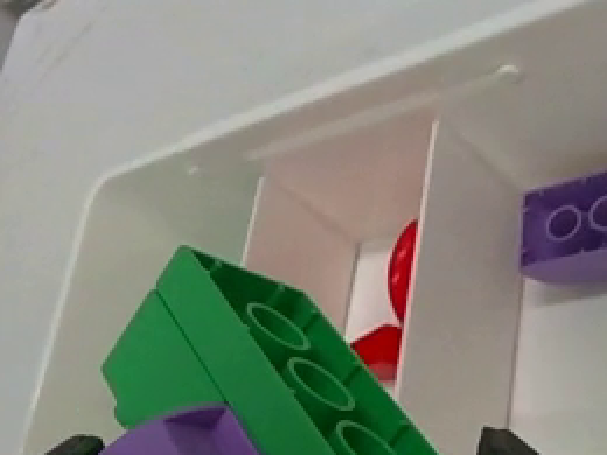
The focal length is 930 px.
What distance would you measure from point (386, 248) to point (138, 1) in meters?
0.38

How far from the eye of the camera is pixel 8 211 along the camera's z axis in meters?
0.71

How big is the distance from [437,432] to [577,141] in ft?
0.35

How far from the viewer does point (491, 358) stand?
310 mm

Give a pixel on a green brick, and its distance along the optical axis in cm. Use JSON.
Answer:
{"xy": [276, 362], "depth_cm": 14.7}

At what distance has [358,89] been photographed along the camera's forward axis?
1.025 feet

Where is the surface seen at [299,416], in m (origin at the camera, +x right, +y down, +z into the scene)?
(0.000, 0.027, 0.128)

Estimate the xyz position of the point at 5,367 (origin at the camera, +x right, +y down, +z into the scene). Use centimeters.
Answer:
(-19.6, 9.2, 60.5)

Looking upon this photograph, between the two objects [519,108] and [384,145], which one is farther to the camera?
[384,145]

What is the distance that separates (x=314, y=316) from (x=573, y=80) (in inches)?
6.07

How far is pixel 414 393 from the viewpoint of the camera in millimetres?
276

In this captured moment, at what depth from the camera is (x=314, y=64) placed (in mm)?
503

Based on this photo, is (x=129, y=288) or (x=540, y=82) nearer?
(x=540, y=82)

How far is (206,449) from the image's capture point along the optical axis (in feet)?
0.42

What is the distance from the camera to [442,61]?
11.41 inches

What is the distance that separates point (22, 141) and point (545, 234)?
53.2 cm

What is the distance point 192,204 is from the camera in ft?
1.34

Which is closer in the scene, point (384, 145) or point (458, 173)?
point (458, 173)
